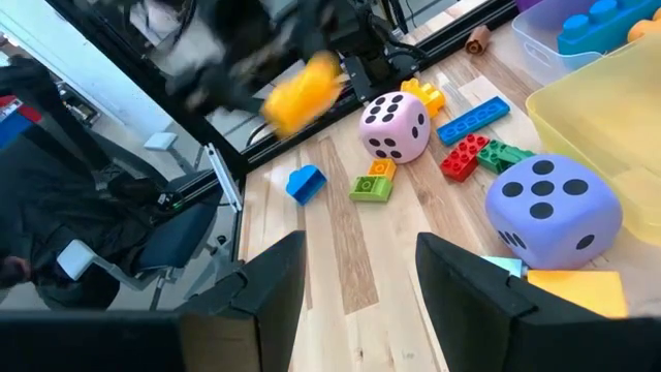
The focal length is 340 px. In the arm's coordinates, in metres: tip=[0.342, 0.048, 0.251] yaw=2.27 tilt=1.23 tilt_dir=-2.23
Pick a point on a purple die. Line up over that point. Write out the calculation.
Purple die: pixel (554, 208)
Spot straight below the gripper: below the picture
Error right in the picture ≈ 0.090 m
Error up in the picture ≈ 0.120 m
Picture right, in the arm's axes = (cos(yaw), sin(yaw)) = (cos(2.27), sin(2.27)) = (-0.644, 0.765)
Picture up, in the arm's axes = (-sin(yaw), cos(yaw)) = (-0.765, -0.644)
Move = error right × picture right + error up × picture up = 0.090 × (-0.644, 0.765) + 0.120 × (-0.765, -0.644) = (-0.150, -0.008) m
Goal = tip + move = (0.342, 0.048) + (-0.150, -0.008) = (0.192, 0.040) m
Length of the move = √((-0.150)² + (-0.008)²) = 0.150 m
Lined up to begin with (within 0.02 m)? 0.150 ≥ 0.02, so no
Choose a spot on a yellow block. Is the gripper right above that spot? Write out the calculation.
Yellow block: pixel (302, 97)
Spot straight below the gripper: below the picture
Error right in the picture ≈ -0.061 m
Error up in the picture ≈ 0.201 m
Picture right, in the arm's axes = (cos(yaw), sin(yaw)) = (cos(2.27), sin(2.27)) = (-0.644, 0.765)
Picture up, in the arm's axes = (-sin(yaw), cos(yaw)) = (-0.765, -0.644)
Move = error right × picture right + error up × picture up = -0.061 × (-0.644, 0.765) + 0.201 × (-0.765, -0.644) = (-0.114, -0.176) m
Goal = tip + move = (0.342, 0.048) + (-0.114, -0.176) = (0.228, -0.128) m
Length of the move = √((-0.114)² + (-0.176)²) = 0.210 m
Lined up (within 0.02 m)? 0.210 ≥ 0.02, so no
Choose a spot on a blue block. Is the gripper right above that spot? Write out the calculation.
Blue block: pixel (492, 110)
Spot straight below the gripper: below the picture
Error right in the picture ≈ 0.104 m
Error up in the picture ≈ 0.345 m
Picture right, in the arm's axes = (cos(yaw), sin(yaw)) = (cos(2.27), sin(2.27)) = (-0.644, 0.765)
Picture up, in the arm's axes = (-sin(yaw), cos(yaw)) = (-0.765, -0.644)
Move = error right × picture right + error up × picture up = 0.104 × (-0.644, 0.765) + 0.345 × (-0.765, -0.644) = (-0.331, -0.143) m
Goal = tip + move = (0.342, 0.048) + (-0.331, -0.143) = (0.011, -0.095) m
Length of the move = √((-0.331)² + (-0.143)²) = 0.361 m
Lined up (within 0.02 m)? 0.361 ≥ 0.02, so no
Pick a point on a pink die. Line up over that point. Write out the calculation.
Pink die: pixel (396, 125)
Spot straight below the gripper: below the picture
Error right in the picture ≈ -0.019 m
Error up in the picture ≈ 0.323 m
Picture right, in the arm's axes = (cos(yaw), sin(yaw)) = (cos(2.27), sin(2.27)) = (-0.644, 0.765)
Picture up, in the arm's axes = (-sin(yaw), cos(yaw)) = (-0.765, -0.644)
Move = error right × picture right + error up × picture up = -0.019 × (-0.644, 0.765) + 0.323 × (-0.765, -0.644) = (-0.235, -0.223) m
Goal = tip + move = (0.342, 0.048) + (-0.235, -0.223) = (0.107, -0.175) m
Length of the move = √((-0.235)² + (-0.223)²) = 0.324 m
Lined up to begin with (within 0.02 m)? 0.324 ≥ 0.02, so no
